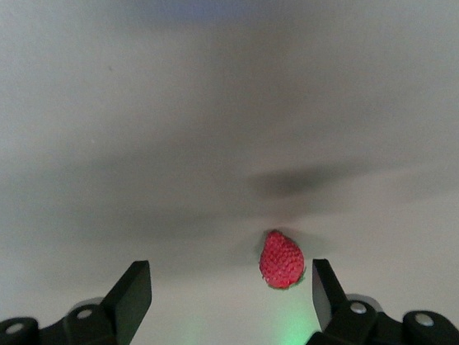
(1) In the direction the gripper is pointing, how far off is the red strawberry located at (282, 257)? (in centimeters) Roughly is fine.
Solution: About 4 centimeters.
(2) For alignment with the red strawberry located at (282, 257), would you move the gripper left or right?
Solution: Confirmed: right.
